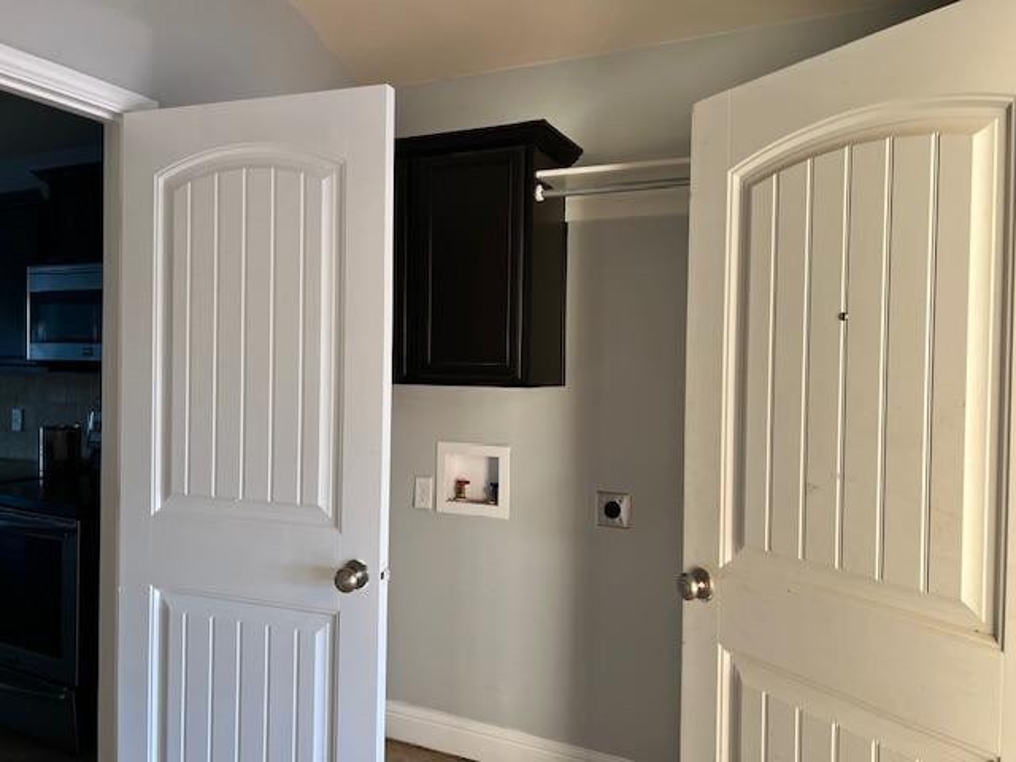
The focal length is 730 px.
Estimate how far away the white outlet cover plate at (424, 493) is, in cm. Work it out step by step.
Opposite edges: (424, 476), (423, 509)
Actual size ≈ 12.0 cm
Size in pixels = √((424 − 423)² + (509 − 476)²) = 33 px
Distance from the camera = focal length × actual size / size in pixels = 730 × 12.0 / 33 = 265.5 cm
